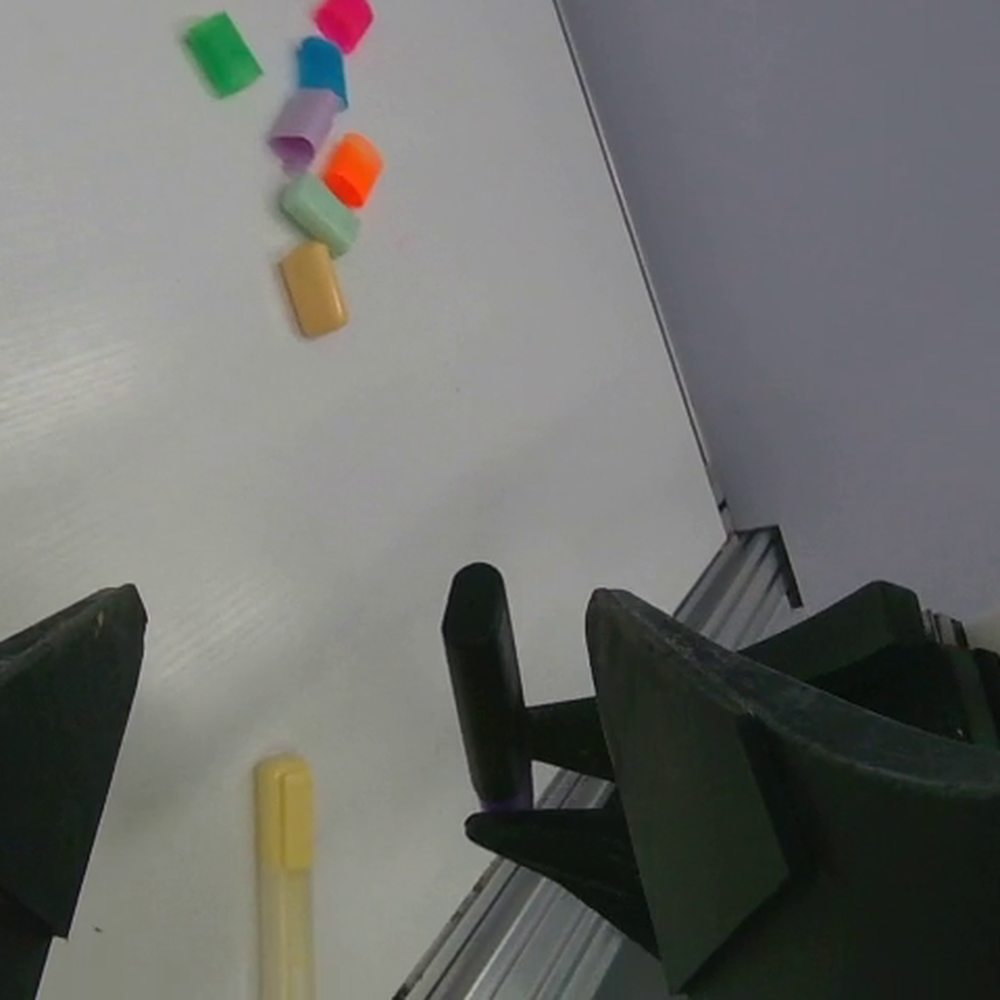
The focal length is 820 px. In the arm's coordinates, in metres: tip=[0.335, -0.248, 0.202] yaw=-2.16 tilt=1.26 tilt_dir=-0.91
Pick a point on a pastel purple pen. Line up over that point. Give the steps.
Pastel purple pen: at (476, 630)
Where the gripper would land: (4, 654)
Gap right in the picture ≈ 0.041 m
Gap up in the picture ≈ -0.002 m
Picture right, in the arm's axes = (cos(yaw), sin(yaw)) = (cos(-2.16), sin(-2.16)) = (-0.556, -0.831)
Picture up, in the arm's axes = (-sin(yaw), cos(yaw)) = (0.831, -0.556)
Move = gap right × picture right + gap up × picture up = 0.041 × (-0.556, -0.831) + (-0.002) × (0.831, -0.556) = (-0.024, -0.033) m
New position = tip + move = (0.335, -0.248) + (-0.024, -0.033) = (0.311, -0.281) m
Length of the move = √((-0.024)² + (-0.033)²) = 0.041 m
Lined up before moving (within 0.02 m)? 0.041 ≥ 0.02, so no
